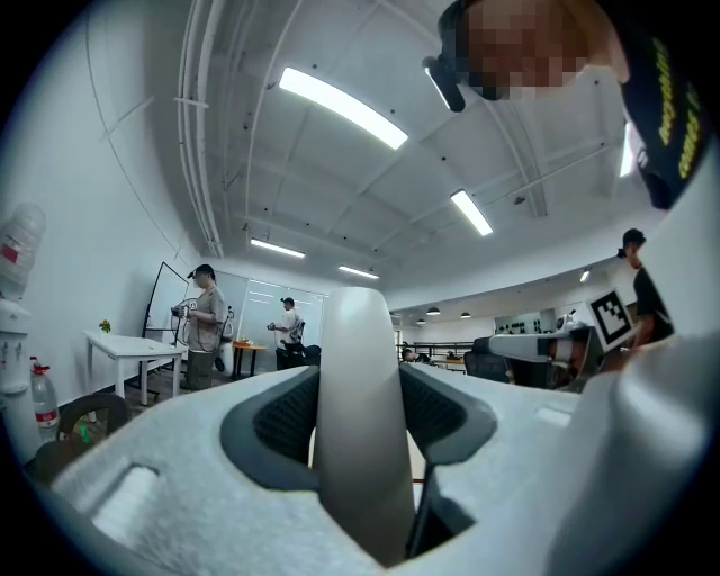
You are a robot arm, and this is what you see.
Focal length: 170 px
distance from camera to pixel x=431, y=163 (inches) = 89.4
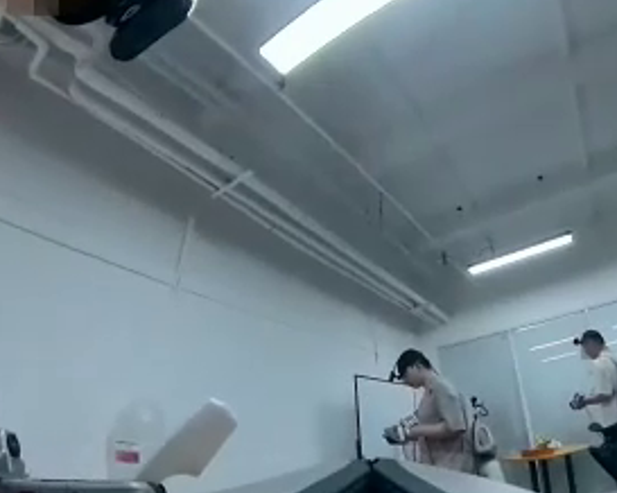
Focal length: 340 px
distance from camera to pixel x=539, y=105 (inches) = 105.8
